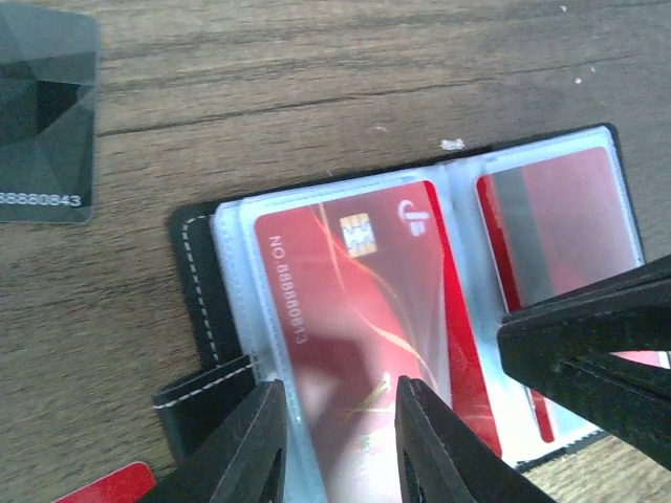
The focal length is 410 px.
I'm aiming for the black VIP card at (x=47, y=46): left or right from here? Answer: left
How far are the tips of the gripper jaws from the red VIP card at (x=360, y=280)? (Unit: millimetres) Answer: 31
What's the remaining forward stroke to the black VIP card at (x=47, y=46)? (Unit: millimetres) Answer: 43
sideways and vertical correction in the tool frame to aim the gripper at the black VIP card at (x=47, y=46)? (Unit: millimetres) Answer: left: 74 / up: 76
